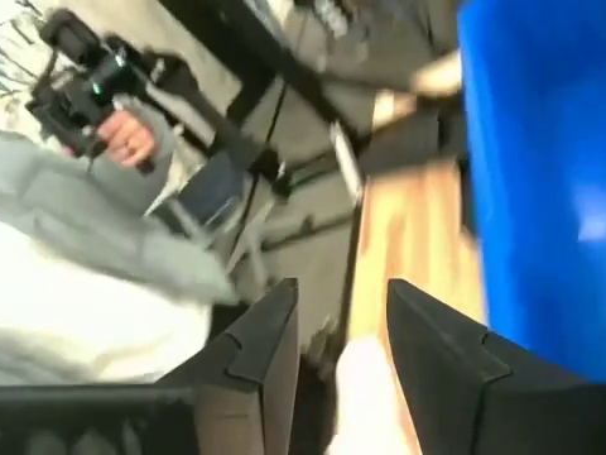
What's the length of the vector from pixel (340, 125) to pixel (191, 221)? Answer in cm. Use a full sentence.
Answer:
distance from pixel (340, 125) to pixel (191, 221) is roughly 133.1 cm
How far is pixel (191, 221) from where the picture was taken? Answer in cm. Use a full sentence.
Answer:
The distance between the lens and pixel (191, 221) is 197.9 cm.
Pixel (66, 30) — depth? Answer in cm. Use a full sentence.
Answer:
Pixel (66, 30) appears at a camera distance of 73.9 cm.
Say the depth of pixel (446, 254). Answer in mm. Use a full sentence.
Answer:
The z-distance from the camera to pixel (446, 254) is 611 mm.
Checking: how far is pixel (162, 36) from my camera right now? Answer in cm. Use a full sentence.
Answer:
The camera sees pixel (162, 36) at a depth of 300.7 cm.
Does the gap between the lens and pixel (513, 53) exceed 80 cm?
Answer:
no
